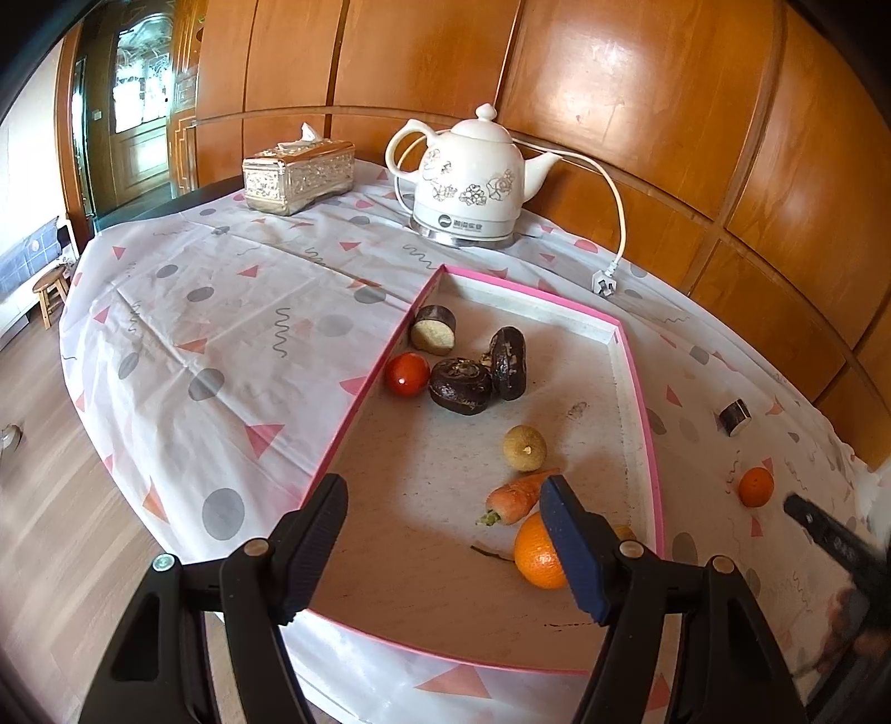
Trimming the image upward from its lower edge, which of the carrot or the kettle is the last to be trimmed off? the kettle
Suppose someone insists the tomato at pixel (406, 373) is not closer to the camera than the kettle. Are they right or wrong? wrong
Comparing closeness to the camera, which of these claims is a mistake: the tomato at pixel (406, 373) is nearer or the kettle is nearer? the kettle is nearer
